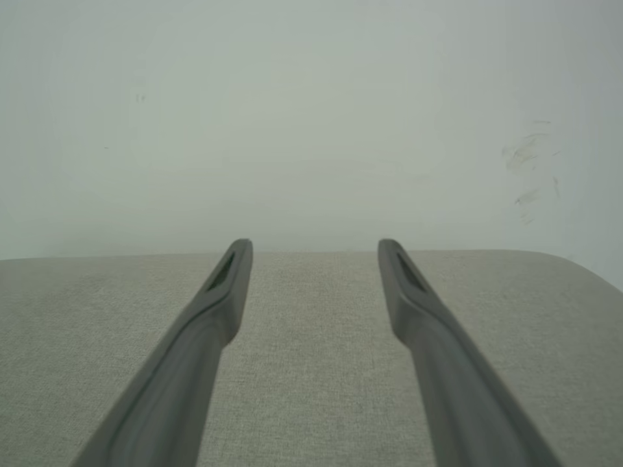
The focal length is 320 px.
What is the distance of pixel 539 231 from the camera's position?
64.0 cm

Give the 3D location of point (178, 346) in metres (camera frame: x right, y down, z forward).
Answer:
(-0.030, 0.025, 0.070)

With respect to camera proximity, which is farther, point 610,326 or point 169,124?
point 169,124

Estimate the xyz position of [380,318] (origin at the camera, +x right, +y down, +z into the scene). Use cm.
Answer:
(7.2, 8.9, 33.0)

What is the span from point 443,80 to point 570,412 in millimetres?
524

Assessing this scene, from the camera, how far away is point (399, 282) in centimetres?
8.4

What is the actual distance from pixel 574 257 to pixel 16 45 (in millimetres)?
1228

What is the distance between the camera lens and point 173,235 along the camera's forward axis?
0.73m

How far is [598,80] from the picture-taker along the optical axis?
527 mm

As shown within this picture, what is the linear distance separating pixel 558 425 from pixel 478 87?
53.3 centimetres

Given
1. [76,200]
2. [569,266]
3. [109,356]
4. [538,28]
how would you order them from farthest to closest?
[76,200] > [538,28] > [569,266] > [109,356]

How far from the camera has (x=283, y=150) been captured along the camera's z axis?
62.7cm

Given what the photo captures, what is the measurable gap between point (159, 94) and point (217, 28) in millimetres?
167

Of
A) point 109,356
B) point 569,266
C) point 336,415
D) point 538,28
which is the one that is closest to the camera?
point 336,415

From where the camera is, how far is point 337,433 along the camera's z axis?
8.81 inches

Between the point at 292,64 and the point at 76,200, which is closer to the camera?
the point at 292,64

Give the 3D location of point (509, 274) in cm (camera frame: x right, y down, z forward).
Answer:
(25.8, 5.3, 40.7)

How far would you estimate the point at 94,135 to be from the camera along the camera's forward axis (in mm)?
653

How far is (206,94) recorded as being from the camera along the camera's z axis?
23.63 inches

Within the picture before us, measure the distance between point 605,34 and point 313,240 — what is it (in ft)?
2.09

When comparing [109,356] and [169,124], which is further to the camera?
[169,124]

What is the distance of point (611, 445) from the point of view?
20.4 cm

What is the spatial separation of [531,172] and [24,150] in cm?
107.5
